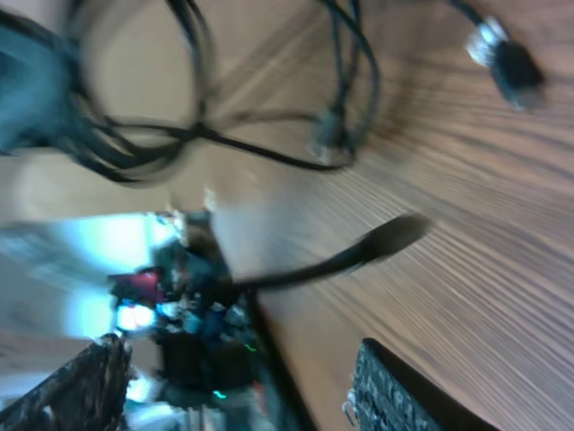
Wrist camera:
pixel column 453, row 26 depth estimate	7.7 inches.
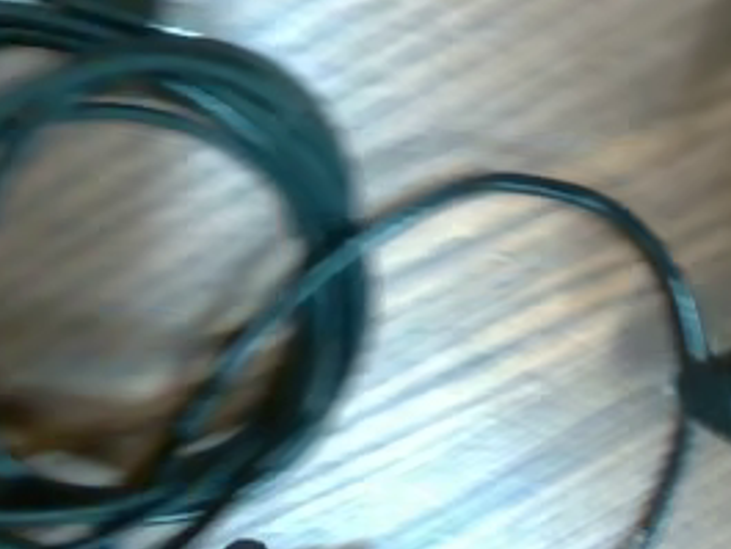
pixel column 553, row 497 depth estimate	9.7 inches.
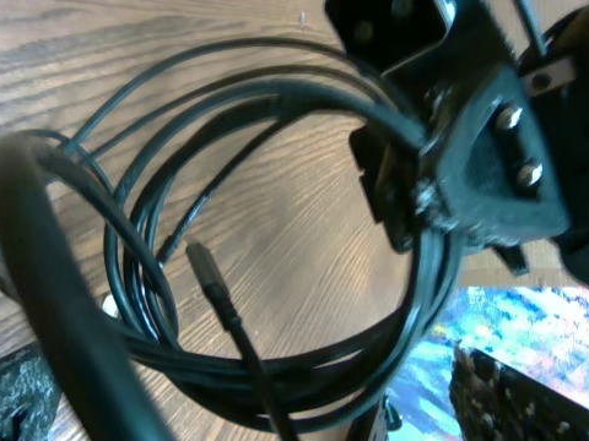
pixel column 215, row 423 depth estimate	11.3 inches.
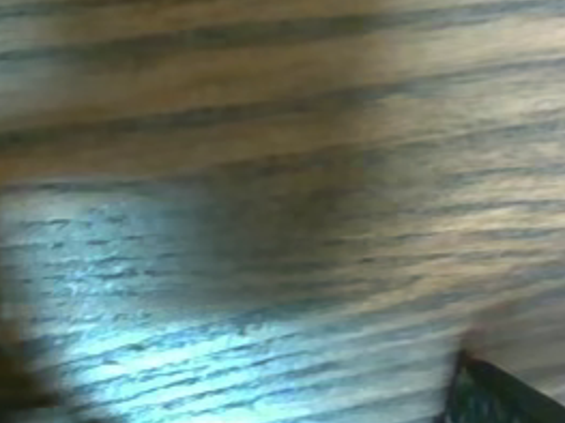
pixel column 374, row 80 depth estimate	3.3 inches.
